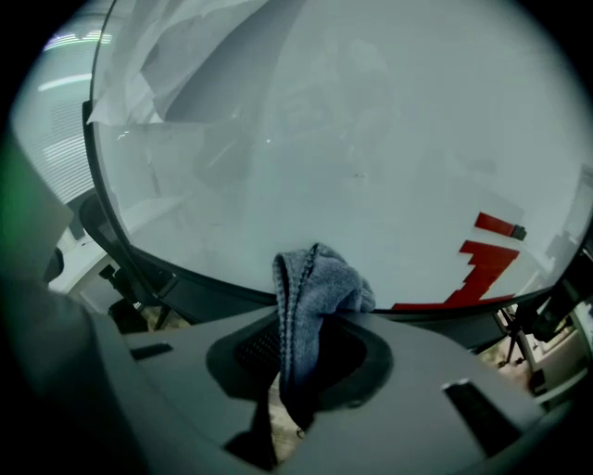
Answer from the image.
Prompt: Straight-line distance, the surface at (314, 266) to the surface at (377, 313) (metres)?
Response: About 0.081 m apart.

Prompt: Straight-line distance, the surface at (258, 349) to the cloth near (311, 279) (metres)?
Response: About 0.053 m apart.

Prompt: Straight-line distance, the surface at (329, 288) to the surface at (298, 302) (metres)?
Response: About 0.021 m apart.

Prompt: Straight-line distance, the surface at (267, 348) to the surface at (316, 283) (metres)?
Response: About 0.053 m apart.

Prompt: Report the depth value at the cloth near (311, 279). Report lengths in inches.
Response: Looks like 3.3 in.

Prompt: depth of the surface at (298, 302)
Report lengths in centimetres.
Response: Maybe 7.8 cm.

